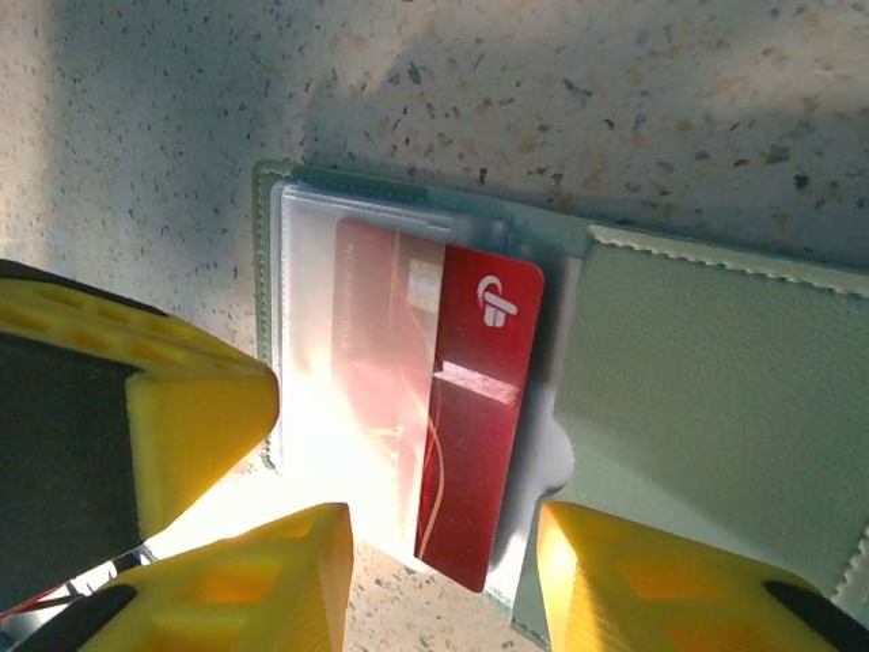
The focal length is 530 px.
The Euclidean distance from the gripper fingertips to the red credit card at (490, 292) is 1.8 inches.
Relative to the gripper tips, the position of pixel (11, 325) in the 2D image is higher.
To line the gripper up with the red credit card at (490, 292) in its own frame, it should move 0.4 inches right and 1.2 inches up.
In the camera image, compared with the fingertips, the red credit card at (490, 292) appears higher.
